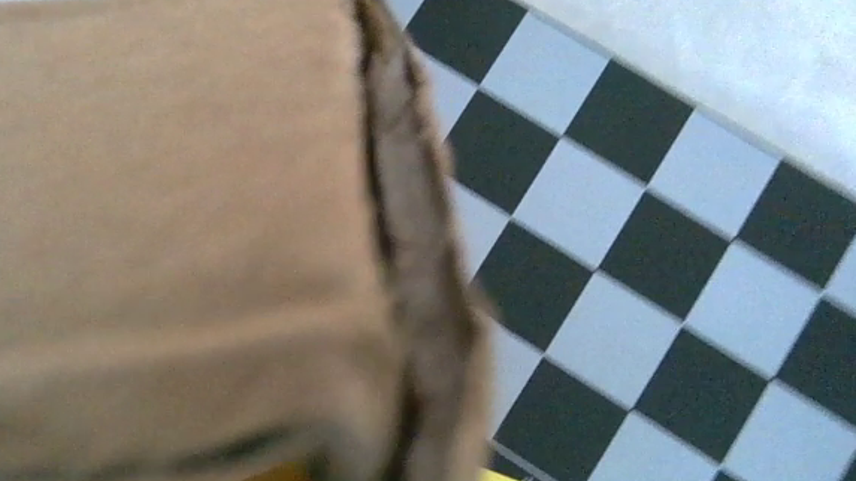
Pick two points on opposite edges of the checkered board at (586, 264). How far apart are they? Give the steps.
Actual span ≈ 15.4 cm
Edges: (493, 429), (682, 98)
Span in the image = sqrt((682 - 493)^2 + (429 - 98)^2) = 381 px
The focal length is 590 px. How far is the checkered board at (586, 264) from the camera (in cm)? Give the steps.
Depth = focal length * actual span / span in the image = 590 * 15.4 / 381 = 23.8 cm
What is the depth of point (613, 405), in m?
0.228
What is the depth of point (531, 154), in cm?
23.8
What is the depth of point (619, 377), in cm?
22.9
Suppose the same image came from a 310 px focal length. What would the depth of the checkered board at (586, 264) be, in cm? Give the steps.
Depth = focal length * actual span / span in the image = 310 * 15.4 / 381 = 12.5 cm
